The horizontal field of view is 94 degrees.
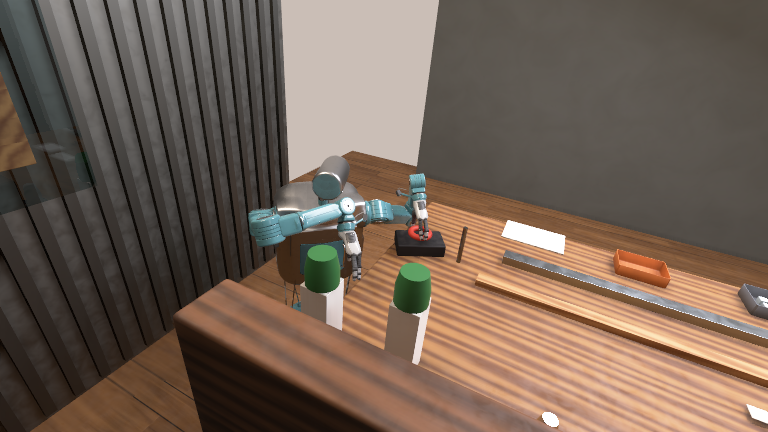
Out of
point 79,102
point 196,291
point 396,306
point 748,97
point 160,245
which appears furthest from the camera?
point 748,97

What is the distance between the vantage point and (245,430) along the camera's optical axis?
698 mm

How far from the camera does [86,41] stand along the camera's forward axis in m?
1.13

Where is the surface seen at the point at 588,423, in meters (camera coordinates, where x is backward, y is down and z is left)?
(-1.000, 0.573, -0.565)

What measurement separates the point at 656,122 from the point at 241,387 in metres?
4.16

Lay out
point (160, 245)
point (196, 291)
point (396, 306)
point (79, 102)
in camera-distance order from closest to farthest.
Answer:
point (396, 306)
point (79, 102)
point (160, 245)
point (196, 291)

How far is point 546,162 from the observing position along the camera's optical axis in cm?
401.2

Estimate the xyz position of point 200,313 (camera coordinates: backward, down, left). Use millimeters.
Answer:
(-652, 176, 331)

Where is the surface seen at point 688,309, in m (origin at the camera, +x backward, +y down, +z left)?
(-1.407, 0.364, -1.184)

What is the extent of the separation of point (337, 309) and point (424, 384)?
549 mm

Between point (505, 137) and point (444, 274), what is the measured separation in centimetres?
301.5

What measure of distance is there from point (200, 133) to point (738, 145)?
14.171 feet

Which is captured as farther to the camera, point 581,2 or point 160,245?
point 581,2

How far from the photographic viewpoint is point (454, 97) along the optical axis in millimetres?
4173

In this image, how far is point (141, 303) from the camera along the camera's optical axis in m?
1.56

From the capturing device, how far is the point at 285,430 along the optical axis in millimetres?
623

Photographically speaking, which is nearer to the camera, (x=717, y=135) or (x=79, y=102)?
(x=79, y=102)

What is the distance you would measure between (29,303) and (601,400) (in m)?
1.83

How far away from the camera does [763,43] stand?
2923 mm

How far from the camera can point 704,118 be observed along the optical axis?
3.27m

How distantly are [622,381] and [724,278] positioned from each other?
309.3 centimetres

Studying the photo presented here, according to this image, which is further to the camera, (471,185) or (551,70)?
(471,185)

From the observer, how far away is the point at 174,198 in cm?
158.4
